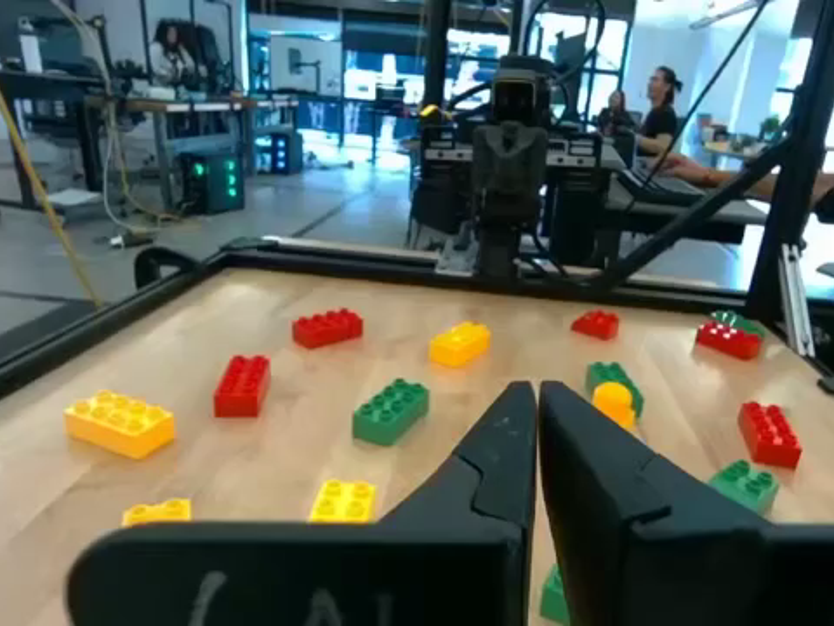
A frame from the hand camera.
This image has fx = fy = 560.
(1) After releasing the red block at (767, 432), which way in the camera image should the wrist move to get to the small square yellow block at (346, 498), right or left?
Solution: Left.
(2) To make space for a caption beside the red block at (767, 432), away from the green block at (388, 414), should the image be padded on the right or left edge?
Solution: Right.
(3) If the green block at (388, 414) were slid right in the camera's view with the gripper held still, would the two get closer?
Solution: Yes.
